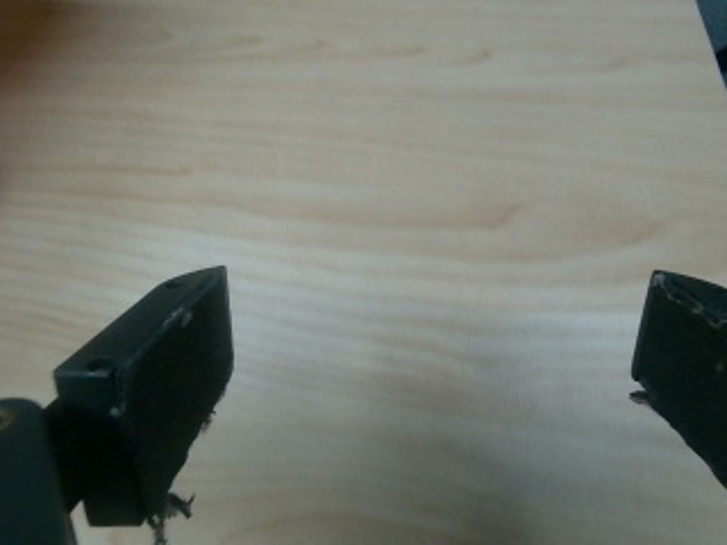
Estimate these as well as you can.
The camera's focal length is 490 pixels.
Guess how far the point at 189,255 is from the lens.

Approximately 7.1 inches.

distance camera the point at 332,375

Approximately 6.0 inches.

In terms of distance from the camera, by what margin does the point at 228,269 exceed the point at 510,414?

Approximately 1.3 inches.

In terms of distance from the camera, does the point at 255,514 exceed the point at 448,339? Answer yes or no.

No.

